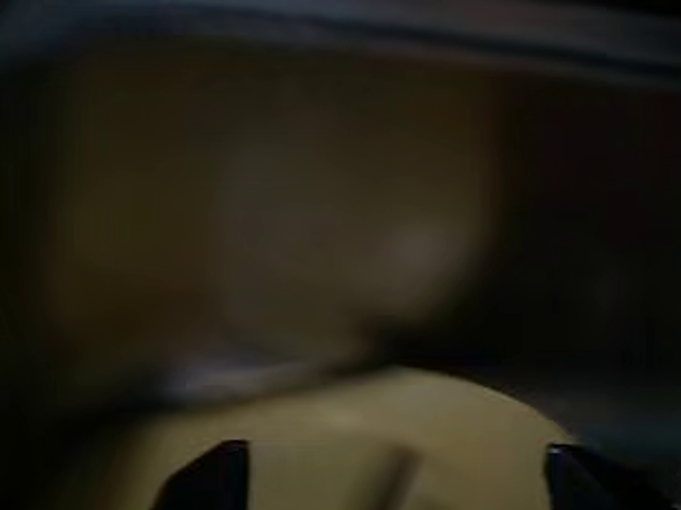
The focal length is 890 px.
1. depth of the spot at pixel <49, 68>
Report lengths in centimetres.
30.1 cm
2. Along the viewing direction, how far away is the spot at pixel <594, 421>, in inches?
15.9 in
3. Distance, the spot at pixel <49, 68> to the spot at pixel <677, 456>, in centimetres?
30.1 cm
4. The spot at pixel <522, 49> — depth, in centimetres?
34.1 cm
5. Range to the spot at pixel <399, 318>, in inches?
15.5 in
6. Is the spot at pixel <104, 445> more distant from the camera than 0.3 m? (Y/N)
Y
